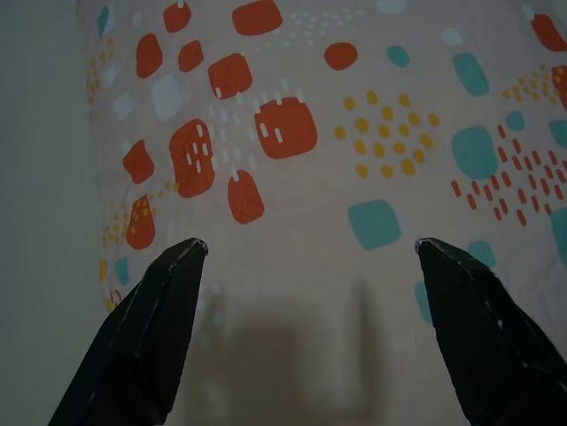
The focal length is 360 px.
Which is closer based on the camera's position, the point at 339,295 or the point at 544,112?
the point at 339,295

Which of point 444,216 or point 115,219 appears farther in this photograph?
point 115,219

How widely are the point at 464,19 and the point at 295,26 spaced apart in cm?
11.3

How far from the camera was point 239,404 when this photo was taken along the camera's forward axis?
193 millimetres

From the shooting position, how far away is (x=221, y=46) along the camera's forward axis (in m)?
0.227

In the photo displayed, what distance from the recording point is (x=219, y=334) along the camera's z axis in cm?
19.9

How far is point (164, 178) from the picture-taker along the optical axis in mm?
225

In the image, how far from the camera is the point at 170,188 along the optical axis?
222mm

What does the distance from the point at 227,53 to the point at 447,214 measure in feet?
0.537

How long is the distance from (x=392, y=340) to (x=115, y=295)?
0.178 metres

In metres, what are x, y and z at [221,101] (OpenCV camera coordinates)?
(-0.040, -0.066, 0.217)

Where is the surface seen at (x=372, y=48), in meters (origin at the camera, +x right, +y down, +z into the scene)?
(0.052, -0.099, 0.218)

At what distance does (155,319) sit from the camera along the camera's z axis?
0.073 m

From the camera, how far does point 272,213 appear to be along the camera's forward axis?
0.659ft

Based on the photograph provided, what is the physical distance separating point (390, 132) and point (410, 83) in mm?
36

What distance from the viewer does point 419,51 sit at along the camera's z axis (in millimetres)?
221

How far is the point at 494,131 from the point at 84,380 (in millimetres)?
234

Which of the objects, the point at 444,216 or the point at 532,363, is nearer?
the point at 532,363

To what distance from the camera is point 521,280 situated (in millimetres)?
203

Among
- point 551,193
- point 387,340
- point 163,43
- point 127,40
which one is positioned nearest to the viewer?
point 387,340

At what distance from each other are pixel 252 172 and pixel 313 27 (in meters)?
0.100

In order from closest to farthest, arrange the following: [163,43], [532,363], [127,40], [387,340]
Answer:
[532,363] → [387,340] → [163,43] → [127,40]

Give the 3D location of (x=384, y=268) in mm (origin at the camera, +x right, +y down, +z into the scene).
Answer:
(53, 31, 194)
